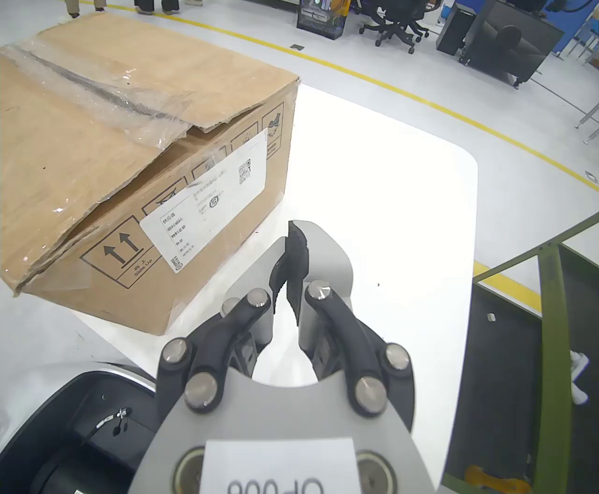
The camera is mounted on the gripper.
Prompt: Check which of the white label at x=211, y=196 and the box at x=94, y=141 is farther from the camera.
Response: the white label

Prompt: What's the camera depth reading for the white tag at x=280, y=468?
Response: 4.6 centimetres

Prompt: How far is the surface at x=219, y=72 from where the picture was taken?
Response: 18.4 centimetres

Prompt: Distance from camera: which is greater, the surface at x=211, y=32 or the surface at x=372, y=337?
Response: the surface at x=211, y=32

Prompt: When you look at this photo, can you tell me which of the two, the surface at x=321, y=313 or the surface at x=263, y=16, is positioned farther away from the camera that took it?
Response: the surface at x=263, y=16

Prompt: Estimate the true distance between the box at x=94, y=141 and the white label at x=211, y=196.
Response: 7.7 centimetres

